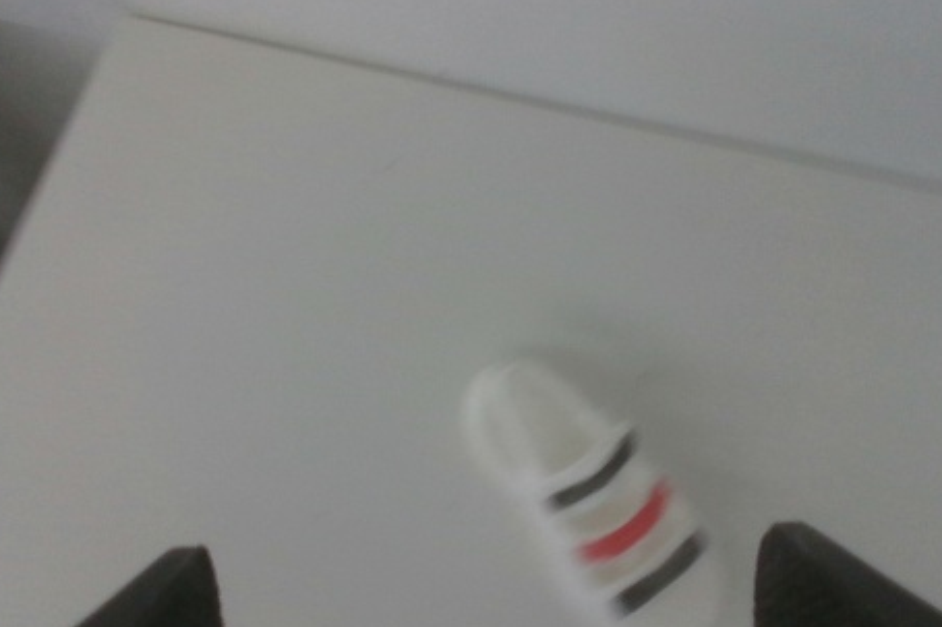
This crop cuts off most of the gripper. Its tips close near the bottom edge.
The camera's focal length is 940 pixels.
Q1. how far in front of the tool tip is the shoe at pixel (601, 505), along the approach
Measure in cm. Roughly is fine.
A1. 19 cm

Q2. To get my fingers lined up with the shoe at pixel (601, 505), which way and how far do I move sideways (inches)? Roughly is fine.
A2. 2 in to the right

